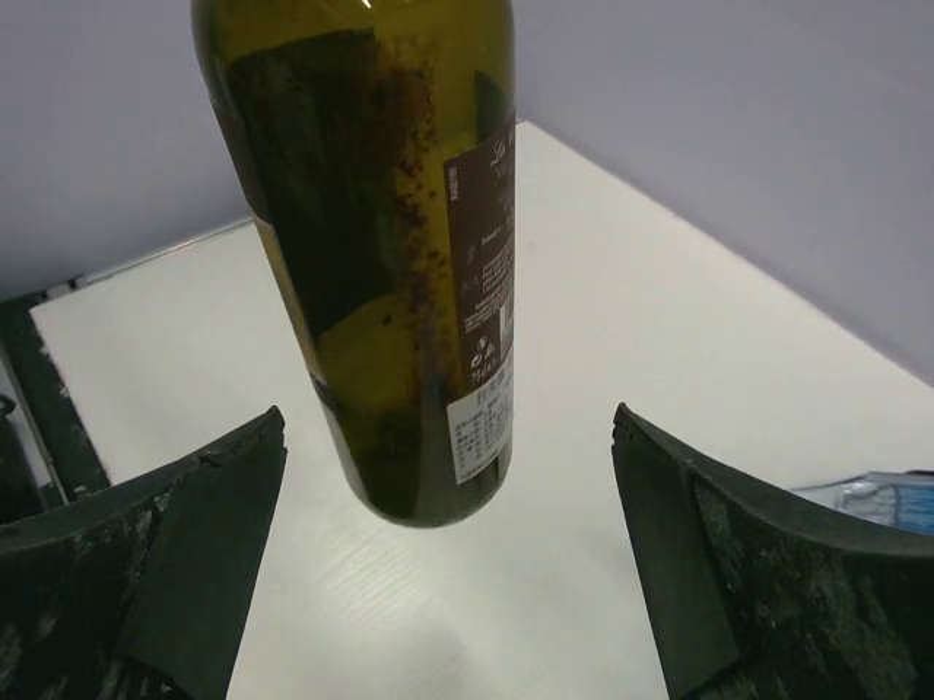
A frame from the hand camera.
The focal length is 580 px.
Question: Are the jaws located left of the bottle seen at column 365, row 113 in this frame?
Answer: No

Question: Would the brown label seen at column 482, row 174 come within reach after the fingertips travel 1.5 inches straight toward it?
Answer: No

